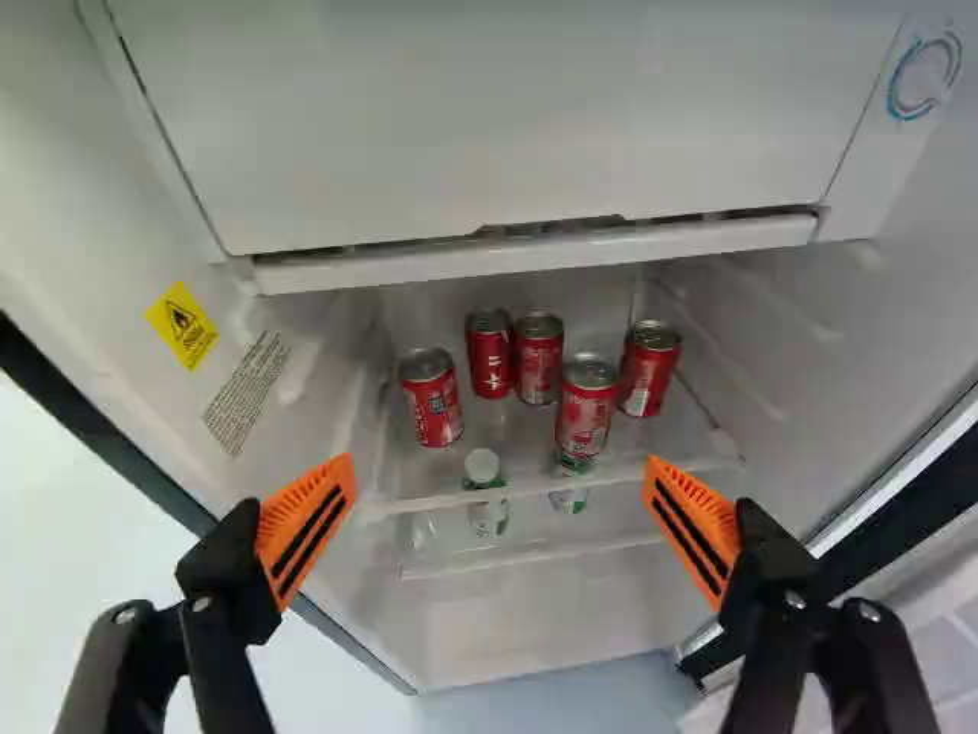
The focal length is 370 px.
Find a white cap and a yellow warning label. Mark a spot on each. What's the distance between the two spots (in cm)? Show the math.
White cap: pixel (483, 468), depth ≈ 42.6 cm
Yellow warning label: pixel (184, 324), depth ≈ 16.5 cm
Offset across the image ≈ 17.7 cm
Depth offset = 42.6 − 16.5 = 26.1 cm
Distance = √(offset across the image² + depth offset²) = √(17.7² + 26.1²) = 31.5 cm
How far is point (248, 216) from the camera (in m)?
0.171
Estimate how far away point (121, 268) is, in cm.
13.6
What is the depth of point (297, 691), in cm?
57.2
